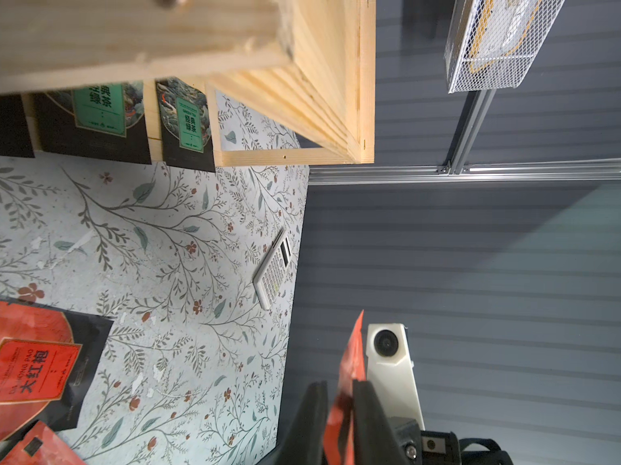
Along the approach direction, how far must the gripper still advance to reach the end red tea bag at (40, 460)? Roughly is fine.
4 cm.
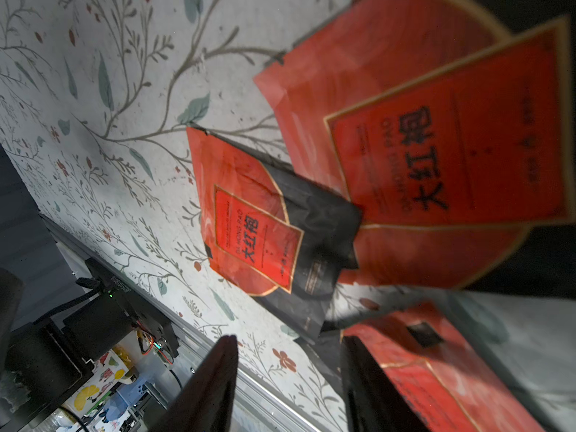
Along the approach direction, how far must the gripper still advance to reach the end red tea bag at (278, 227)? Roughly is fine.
3 cm.
